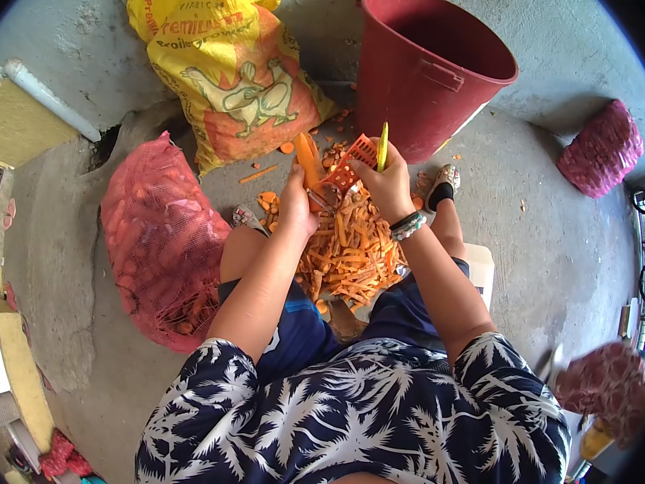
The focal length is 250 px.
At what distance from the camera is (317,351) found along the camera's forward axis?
374 mm

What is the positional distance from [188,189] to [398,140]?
2.207 ft

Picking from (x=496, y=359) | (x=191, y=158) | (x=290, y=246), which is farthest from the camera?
(x=191, y=158)

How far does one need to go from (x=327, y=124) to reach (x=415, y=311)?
0.782 metres

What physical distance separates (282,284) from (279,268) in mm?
23

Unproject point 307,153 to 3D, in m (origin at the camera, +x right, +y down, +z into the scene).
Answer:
(-0.023, -0.143, 0.383)

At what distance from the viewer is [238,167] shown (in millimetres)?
875

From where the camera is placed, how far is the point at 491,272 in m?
0.757

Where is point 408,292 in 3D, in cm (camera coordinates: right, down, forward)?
(16.8, 9.8, 45.8)

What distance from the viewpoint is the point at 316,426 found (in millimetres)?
167

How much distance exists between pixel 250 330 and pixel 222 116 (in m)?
0.624

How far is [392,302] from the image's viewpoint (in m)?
0.486

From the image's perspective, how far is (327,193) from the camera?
0.366 metres

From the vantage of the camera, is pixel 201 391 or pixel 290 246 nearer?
pixel 201 391

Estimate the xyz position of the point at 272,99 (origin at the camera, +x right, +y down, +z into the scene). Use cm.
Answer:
(-14.1, -41.9, 63.3)

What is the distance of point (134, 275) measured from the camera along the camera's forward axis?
1.801ft

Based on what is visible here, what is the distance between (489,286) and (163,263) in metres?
1.062

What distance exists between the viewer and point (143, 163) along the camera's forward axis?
0.579 m

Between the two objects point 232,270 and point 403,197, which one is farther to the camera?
point 232,270

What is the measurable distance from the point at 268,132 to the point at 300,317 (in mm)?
586

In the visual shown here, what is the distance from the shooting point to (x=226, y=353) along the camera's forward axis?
10.24 inches

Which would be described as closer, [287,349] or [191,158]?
[287,349]

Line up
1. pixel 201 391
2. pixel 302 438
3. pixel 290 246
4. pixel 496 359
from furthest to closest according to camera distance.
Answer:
pixel 290 246
pixel 496 359
pixel 201 391
pixel 302 438
